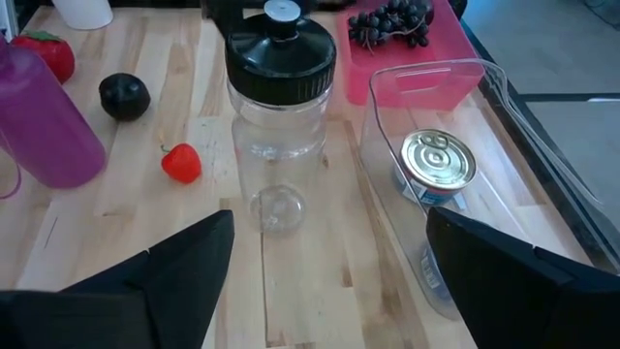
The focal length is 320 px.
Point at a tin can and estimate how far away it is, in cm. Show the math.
Location: (438, 160)
Opposite edges: (423, 204), (447, 133)
Size in pixels = √((447 − 423)² + (204 − 133)²) = 75 px
Real size ≈ 9.1 cm
Distance = focal length × real size / size in pixels = 320 × 9.1 / 75 = 38.8 cm
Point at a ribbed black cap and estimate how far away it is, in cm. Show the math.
Location: (281, 47)
Opposite edges: (243, 21), (317, 96)
Size in pixels = √((317 − 243)² + (96 − 21)²) = 105 px
Real size ≈ 6.8 cm
Distance = focal length × real size / size in pixels = 320 × 6.8 / 105 = 20.7 cm
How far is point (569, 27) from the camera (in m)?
2.408
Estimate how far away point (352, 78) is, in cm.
42.5
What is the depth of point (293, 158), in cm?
25.6
